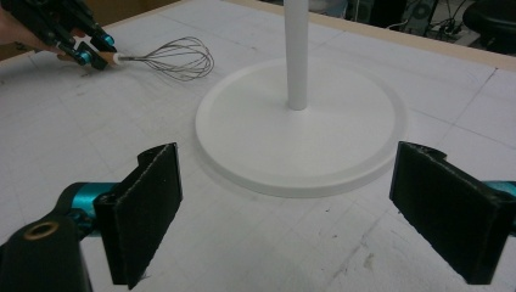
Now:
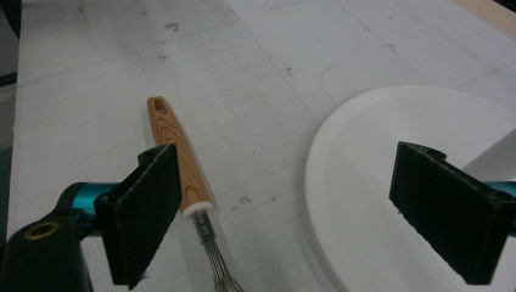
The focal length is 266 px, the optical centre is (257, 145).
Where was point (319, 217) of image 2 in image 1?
[207, 141]
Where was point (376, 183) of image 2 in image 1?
[245, 114]
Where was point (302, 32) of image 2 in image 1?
[189, 55]
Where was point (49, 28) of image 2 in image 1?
out of view
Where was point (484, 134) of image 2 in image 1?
[313, 73]
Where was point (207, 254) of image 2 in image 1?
hidden
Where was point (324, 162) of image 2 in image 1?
[208, 113]
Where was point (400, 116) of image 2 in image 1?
[259, 78]
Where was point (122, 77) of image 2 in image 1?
[45, 113]
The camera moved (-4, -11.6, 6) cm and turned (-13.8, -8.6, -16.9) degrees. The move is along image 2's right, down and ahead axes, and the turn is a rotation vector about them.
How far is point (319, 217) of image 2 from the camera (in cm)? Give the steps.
Same point in image 1: (207, 141)
Lens distortion: small
With the camera's turn undone = (207, 141) rotated by (13.8, 8.6, 16.9) degrees = (259, 68)
Parallax in y = 68 − 217 = -149 px
Pixels from centre = 68 − 145 = -77 px
Depth = (focal length × move down − pixels from centre × move ahead) / parallax = (266 × (-11.6) − (-77) × 6) / (-149) = (-3085.6 − (-462)) / (-149) = -2623.6 / (-149) = 17.6 cm
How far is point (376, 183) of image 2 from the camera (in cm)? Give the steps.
Same point in image 1: (245, 114)
Lens distortion: small
With the camera's turn undone = (245, 114) rotated by (13.8, 8.6, 16.9) degrees = (305, 50)
Parallax in y = 50 − 183 = -133 px
Pixels from centre = 50 − 145 = -95 px
Depth = (focal length × move down − pixels from centre × move ahead) / parallax = (266 × (-11.6) − (-95) × 6) / (-133) = (-3085.6 − (-570)) / (-133) = -2515.6 / (-133) = 18.9 cm
